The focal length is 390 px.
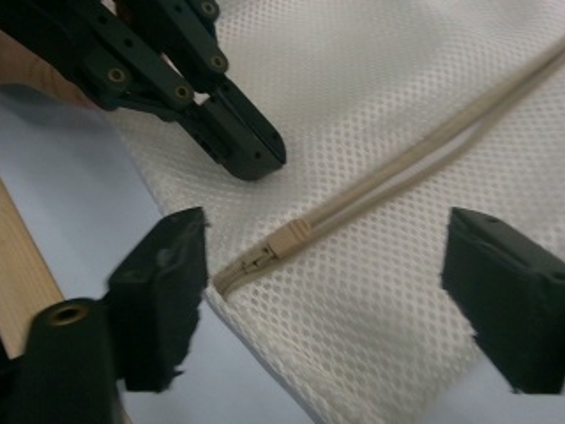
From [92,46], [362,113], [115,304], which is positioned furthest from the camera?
[362,113]

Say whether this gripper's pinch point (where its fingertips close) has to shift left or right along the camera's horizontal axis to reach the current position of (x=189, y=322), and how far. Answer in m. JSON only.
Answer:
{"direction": "left", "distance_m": 0.031}

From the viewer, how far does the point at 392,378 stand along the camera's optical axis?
12.5 cm

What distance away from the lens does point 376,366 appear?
0.417 ft

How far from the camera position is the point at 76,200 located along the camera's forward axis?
0.600 ft

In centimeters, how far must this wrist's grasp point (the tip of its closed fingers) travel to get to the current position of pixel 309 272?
3.3

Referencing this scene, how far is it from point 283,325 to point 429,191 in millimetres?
81

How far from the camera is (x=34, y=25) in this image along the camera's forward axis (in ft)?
0.43

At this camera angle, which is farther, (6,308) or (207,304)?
(6,308)

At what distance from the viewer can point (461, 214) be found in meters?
0.09

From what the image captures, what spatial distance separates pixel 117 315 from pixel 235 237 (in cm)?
8.6

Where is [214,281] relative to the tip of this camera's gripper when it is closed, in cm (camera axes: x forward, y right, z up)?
(2.9, -3.7, -1.9)

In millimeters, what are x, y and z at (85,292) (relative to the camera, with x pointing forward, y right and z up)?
(158, -80, -33)

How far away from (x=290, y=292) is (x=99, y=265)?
8.3 centimetres

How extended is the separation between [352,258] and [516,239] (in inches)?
2.69

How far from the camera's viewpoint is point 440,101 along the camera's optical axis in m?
0.18

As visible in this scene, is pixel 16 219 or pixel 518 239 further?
pixel 16 219

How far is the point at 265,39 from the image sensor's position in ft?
0.70

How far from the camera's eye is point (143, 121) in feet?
0.63

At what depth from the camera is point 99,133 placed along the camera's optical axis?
20.0 centimetres

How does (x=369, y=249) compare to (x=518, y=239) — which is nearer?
(x=518, y=239)

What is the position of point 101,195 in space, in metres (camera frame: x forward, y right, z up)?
(0.182, -0.085, 0.008)

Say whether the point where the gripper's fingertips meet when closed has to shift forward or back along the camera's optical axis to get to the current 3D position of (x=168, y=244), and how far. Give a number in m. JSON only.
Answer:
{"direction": "back", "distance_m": 0.034}

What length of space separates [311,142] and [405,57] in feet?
0.24

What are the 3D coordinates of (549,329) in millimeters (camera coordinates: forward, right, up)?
(68, 49, -21)

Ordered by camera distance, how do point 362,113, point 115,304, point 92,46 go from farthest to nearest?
point 362,113 → point 92,46 → point 115,304

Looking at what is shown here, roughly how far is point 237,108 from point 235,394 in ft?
0.34
